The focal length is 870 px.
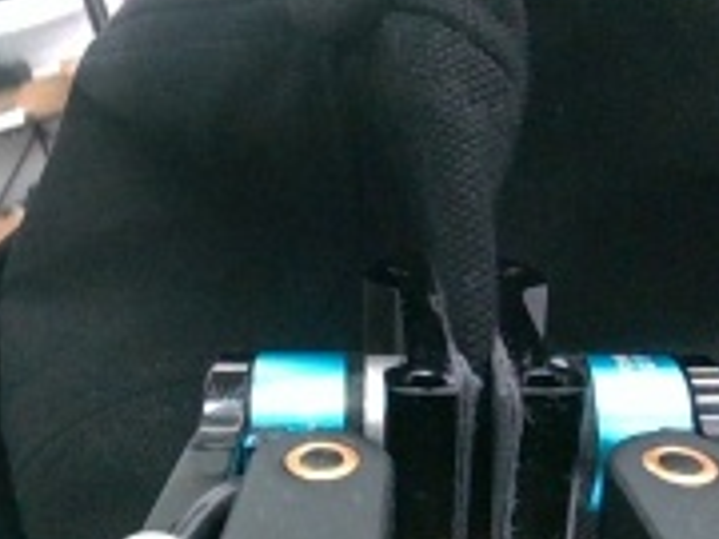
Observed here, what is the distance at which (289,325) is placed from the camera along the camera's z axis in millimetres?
123

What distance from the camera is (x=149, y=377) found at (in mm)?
126

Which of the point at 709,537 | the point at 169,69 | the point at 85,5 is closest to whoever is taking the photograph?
the point at 709,537

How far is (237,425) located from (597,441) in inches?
1.37

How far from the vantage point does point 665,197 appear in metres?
0.12

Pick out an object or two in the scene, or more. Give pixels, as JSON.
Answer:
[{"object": "black cap", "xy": [553, 109]}]

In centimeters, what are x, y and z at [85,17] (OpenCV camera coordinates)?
(-91.0, -83.7, 290.3)

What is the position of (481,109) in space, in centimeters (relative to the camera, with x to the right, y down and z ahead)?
(1.3, -1.7, 9.0)

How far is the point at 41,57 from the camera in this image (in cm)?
293.0

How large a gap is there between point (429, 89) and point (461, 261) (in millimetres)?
18

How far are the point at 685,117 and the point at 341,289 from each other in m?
0.05

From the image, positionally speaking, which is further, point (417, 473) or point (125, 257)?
point (125, 257)

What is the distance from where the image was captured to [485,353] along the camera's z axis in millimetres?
89

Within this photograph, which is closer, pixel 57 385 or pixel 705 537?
pixel 705 537

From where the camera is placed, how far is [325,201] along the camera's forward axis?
4.52 inches

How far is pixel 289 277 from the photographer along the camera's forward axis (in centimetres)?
12.2

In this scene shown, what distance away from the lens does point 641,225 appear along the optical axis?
0.12m
